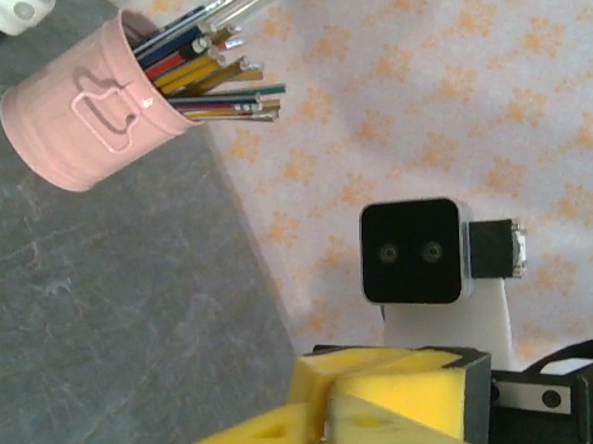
point (471, 337) depth value ... 7.3 in
real distance point (497, 199) to point (502, 43) ... 8.2 in
distance camera to point (497, 199) ... 25.0 in
point (13, 131) depth value ... 14.1 in
camera depth of point (502, 43) ... 25.4 in
distance from point (13, 131) to point (471, 337) ... 13.2 in
viewer distance to point (269, 18) ... 29.8 in
